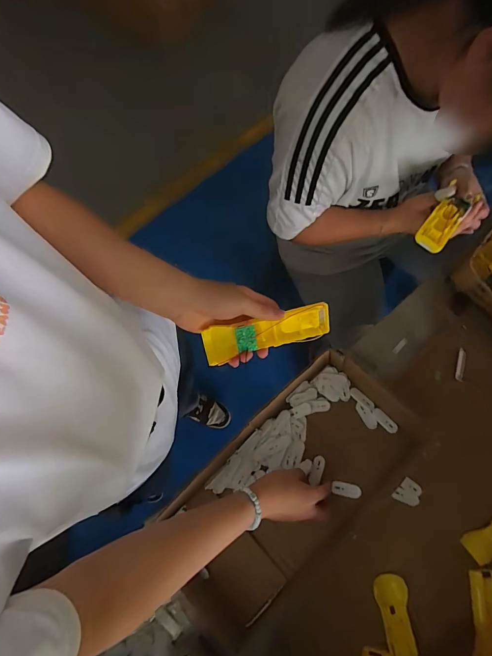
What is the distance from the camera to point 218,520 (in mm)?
455

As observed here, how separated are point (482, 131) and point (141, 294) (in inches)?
18.44

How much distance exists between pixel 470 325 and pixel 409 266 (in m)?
0.372

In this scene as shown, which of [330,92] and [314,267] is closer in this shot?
[330,92]

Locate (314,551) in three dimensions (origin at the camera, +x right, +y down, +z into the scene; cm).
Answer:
(10.8, 35.1, 54.9)

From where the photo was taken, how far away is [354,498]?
0.581 m

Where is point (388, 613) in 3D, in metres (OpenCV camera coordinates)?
(0.231, 0.461, 0.559)

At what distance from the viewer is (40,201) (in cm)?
35.9

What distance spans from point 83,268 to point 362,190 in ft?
1.598

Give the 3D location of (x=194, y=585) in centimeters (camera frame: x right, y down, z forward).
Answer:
(-8.2, 41.5, 56.5)

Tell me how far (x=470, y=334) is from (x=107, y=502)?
0.647 m

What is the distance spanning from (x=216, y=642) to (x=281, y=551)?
15.2 centimetres

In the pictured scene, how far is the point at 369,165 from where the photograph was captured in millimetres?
564

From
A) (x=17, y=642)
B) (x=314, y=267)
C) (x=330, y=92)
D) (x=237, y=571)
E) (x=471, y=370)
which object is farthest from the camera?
(x=314, y=267)

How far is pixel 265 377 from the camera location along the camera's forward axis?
4.296 feet

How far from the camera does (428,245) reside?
535 mm

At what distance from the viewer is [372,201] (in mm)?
637

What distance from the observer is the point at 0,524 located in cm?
22.7

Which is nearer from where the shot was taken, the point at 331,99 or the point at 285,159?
the point at 331,99

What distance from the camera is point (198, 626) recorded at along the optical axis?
1.742 ft

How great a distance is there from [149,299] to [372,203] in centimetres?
46.0

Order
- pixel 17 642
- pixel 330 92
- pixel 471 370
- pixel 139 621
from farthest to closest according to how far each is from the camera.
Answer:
1. pixel 471 370
2. pixel 330 92
3. pixel 139 621
4. pixel 17 642

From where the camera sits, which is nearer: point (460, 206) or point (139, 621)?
point (139, 621)
